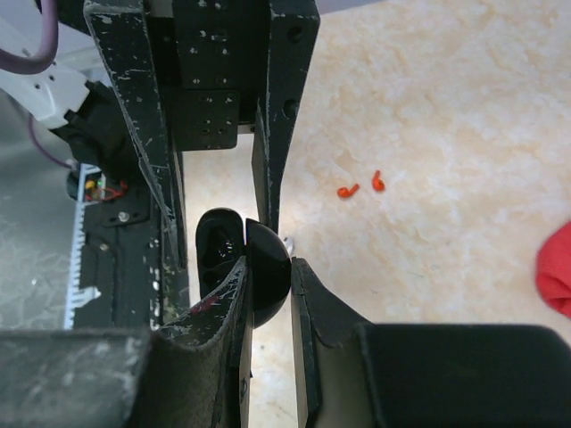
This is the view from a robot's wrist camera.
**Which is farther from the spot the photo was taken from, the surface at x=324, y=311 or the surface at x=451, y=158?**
The surface at x=451, y=158.

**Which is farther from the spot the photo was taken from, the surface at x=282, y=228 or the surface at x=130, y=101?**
The surface at x=282, y=228.

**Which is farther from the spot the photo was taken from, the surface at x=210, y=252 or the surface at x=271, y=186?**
The surface at x=271, y=186.

